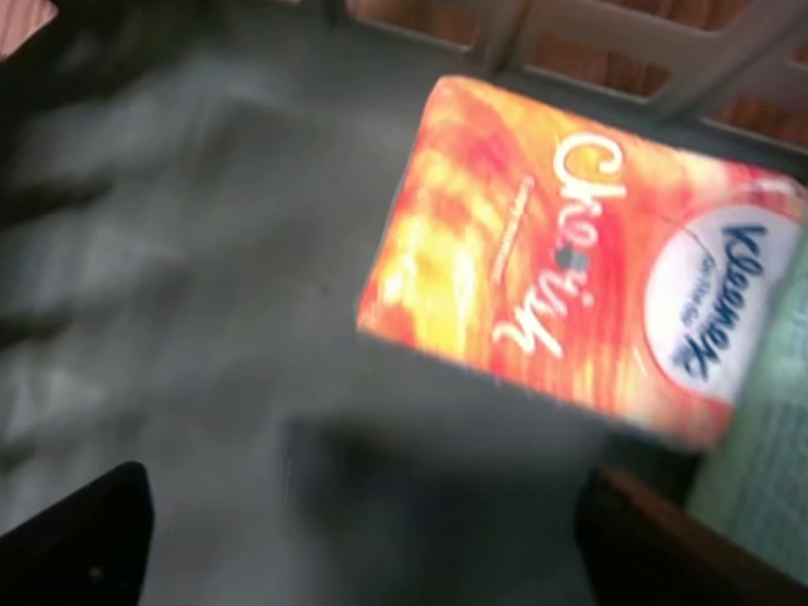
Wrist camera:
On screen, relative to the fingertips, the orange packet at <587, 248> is higher.
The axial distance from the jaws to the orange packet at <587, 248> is 0.034 meters.
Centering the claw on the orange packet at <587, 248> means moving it 0.047 meters to the right and 0.033 meters up.
